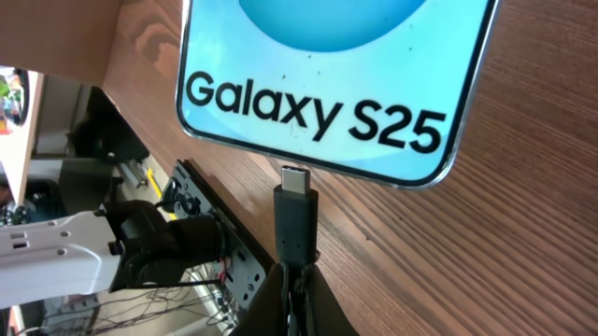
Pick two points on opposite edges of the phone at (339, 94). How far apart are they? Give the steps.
Physical size ≈ 7.0 cm
Opposite edges: (177, 94), (473, 94)
Size in the image = 473 - 177 = 296 px
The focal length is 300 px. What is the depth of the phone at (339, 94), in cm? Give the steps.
Depth = focal length * physical size / size in the image = 300 * 7.0 / 296 = 7.1 cm
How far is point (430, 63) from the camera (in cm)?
6.0
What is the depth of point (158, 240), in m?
0.309
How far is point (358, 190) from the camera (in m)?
0.308
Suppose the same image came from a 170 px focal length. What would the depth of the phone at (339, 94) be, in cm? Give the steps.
Depth = focal length * physical size / size in the image = 170 * 7.0 / 296 = 4.0 cm
